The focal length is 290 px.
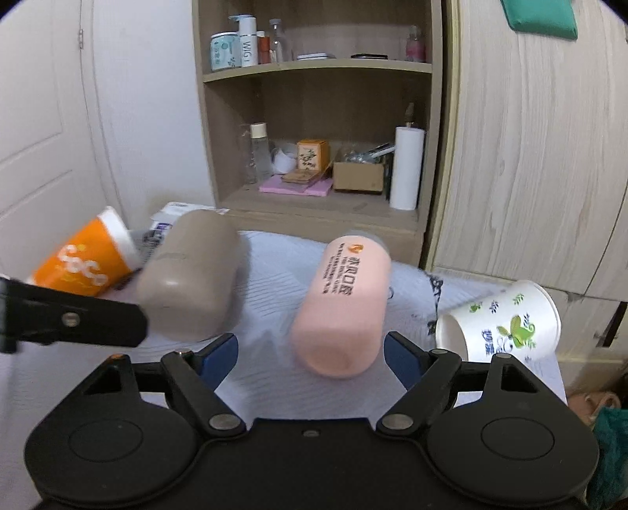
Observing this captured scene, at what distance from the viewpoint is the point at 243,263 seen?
30.1cm

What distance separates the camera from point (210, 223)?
0.246m

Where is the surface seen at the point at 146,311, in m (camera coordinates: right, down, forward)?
(-0.125, 0.031, 0.197)

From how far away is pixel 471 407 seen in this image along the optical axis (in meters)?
0.057

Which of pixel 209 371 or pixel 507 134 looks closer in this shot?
pixel 209 371

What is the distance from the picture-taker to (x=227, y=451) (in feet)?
0.156

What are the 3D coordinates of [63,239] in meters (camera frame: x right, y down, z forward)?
(-1.095, -0.140, 0.948)

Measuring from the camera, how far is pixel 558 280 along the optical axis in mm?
436

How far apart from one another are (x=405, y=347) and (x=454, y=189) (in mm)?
418

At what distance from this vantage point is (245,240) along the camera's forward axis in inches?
12.44

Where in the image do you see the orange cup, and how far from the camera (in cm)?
(83, 263), 23.6 cm

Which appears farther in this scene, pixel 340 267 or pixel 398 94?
pixel 398 94

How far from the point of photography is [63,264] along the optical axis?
22.4 cm

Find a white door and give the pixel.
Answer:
(39,137)

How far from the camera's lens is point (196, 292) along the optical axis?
19.2 centimetres

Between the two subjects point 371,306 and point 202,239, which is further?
point 202,239

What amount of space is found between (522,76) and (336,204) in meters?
0.470

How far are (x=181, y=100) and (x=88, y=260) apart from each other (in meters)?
0.951

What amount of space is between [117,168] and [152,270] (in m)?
1.366
